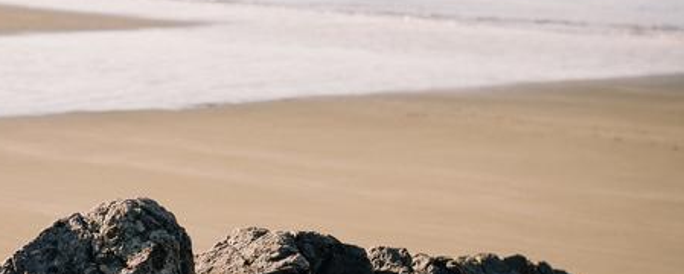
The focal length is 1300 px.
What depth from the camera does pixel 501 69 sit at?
22.3 m

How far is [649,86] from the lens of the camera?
2066 centimetres

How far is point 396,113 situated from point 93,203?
240 inches

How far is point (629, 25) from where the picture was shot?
30121mm

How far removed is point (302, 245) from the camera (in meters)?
5.90

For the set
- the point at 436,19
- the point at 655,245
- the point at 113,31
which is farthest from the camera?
the point at 436,19

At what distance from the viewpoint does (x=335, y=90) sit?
19.2 meters

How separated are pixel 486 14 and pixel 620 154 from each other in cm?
1706

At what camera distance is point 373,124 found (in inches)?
657

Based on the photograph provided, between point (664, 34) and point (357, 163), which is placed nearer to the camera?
point (357, 163)

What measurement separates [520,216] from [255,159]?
3.27m

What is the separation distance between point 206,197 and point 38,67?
9062mm

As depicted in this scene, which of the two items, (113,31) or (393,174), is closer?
(393,174)

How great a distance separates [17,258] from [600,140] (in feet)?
38.2

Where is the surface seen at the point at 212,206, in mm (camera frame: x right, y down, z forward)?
(-1220, 653, 12156)

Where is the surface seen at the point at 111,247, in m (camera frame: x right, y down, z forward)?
(-0.95, 0.46, 5.31)

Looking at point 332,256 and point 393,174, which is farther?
point 393,174

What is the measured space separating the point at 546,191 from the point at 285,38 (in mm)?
13090

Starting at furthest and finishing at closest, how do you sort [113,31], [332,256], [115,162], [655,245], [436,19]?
1. [436,19]
2. [113,31]
3. [115,162]
4. [655,245]
5. [332,256]

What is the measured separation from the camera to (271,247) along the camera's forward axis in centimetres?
574

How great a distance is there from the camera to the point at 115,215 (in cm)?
544

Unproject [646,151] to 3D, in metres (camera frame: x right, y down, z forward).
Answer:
(3.56, 0.17, 15.58)

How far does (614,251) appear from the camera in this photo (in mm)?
11407
